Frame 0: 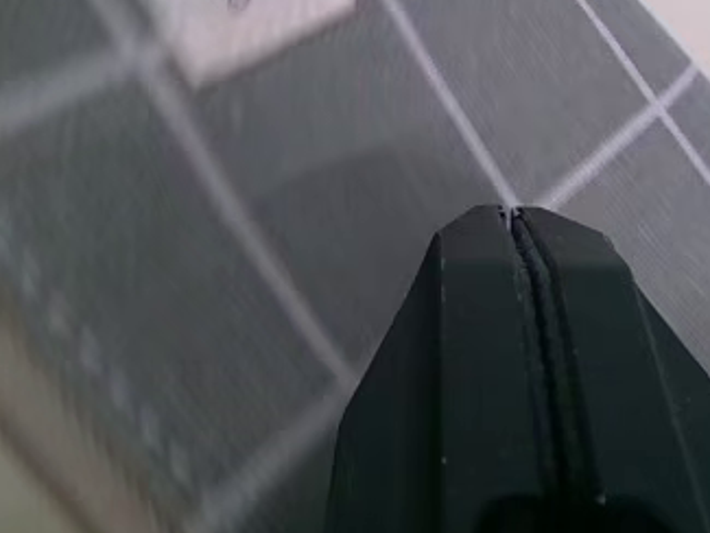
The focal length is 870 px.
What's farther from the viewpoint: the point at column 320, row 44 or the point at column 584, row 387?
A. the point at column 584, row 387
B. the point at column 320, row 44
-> B
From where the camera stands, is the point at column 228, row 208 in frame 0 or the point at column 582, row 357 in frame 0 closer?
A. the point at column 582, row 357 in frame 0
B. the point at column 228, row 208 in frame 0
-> A
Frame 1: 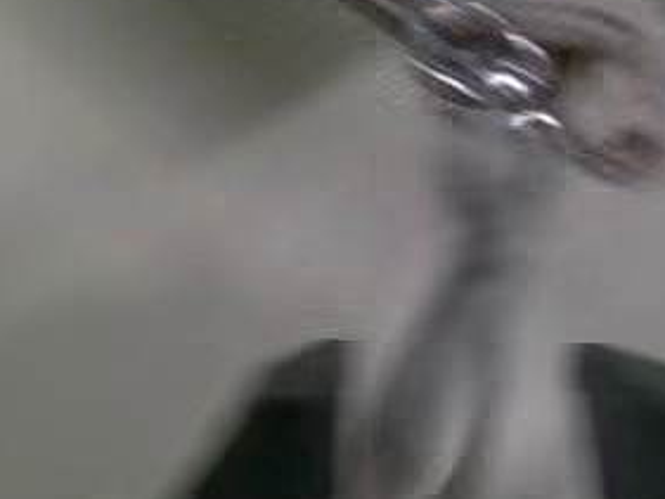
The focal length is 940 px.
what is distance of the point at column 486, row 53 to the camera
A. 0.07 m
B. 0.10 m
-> B
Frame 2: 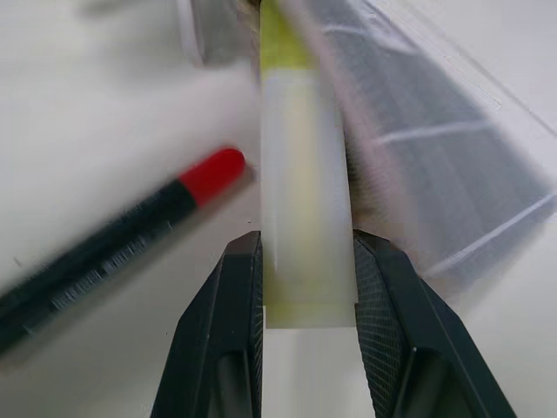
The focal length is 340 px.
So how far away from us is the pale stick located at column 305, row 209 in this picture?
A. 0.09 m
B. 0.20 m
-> A
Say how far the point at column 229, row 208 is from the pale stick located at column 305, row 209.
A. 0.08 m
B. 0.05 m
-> A
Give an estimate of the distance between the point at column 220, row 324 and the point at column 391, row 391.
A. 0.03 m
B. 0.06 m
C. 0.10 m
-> A
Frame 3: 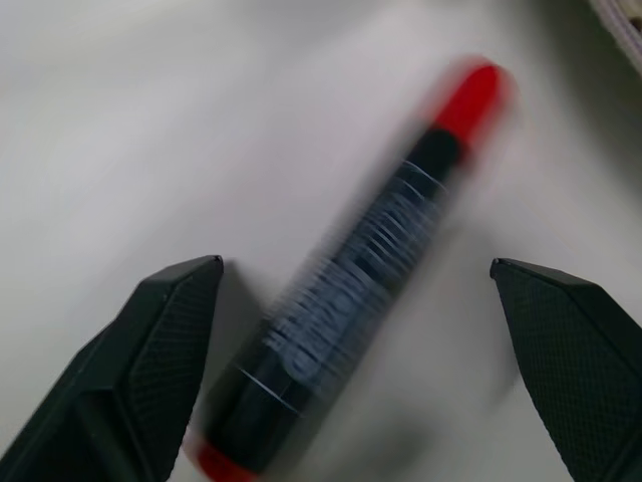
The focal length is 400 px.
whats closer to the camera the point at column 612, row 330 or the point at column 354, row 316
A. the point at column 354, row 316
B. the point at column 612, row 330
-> B
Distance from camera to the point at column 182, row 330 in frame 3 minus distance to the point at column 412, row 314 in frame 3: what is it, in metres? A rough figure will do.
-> -0.03 m.
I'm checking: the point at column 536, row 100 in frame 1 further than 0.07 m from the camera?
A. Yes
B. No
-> A
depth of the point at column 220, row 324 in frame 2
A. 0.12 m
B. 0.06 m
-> B
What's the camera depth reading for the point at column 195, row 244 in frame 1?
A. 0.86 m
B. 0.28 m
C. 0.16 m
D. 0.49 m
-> C
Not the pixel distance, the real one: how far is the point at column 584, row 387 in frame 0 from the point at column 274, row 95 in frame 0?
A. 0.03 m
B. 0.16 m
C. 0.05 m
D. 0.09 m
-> C
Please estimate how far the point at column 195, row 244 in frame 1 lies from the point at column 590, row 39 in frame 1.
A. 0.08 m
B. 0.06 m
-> A
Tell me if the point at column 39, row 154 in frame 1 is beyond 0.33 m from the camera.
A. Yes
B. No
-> B
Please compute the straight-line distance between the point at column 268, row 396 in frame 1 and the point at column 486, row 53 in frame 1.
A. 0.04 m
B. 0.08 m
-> A
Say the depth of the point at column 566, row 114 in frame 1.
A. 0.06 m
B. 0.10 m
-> B
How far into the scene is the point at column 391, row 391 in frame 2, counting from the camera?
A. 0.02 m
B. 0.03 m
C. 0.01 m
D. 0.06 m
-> D
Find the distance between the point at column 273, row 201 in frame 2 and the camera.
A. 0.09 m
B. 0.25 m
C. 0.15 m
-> A
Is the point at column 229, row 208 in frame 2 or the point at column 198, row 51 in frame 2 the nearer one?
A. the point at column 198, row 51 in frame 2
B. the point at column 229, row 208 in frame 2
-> B
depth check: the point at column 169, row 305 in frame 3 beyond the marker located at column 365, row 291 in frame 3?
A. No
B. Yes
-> A
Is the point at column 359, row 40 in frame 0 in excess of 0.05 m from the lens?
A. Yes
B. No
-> A
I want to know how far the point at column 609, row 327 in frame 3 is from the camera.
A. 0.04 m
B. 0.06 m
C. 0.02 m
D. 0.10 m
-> B
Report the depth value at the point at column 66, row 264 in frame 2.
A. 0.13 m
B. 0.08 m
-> A
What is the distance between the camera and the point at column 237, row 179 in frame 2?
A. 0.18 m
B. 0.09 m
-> A
